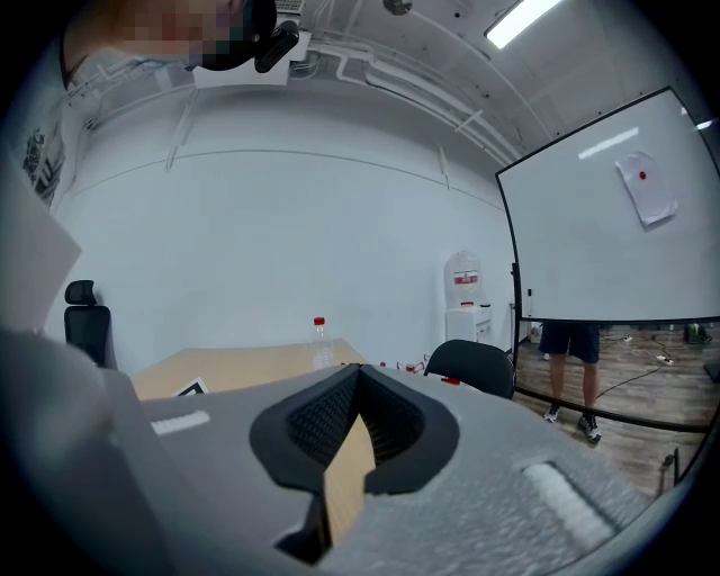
Question: Range to pixel <299, 177>?
(A) 314.1 centimeters
(B) 57.9 centimeters
(C) 101.7 centimeters
(D) 178.8 centimeters
Answer: (C)

Question: Need to know the nearer one: pixel <270, 289> or pixel <383, 212>.
(A) pixel <270, 289>
(B) pixel <383, 212>
Answer: (A)

Question: Camera distance of pixel <212, 243>?
(A) 147.8 centimeters
(B) 267.8 centimeters
(C) 81.6 centimeters
(D) 485.2 centimeters
Answer: (C)

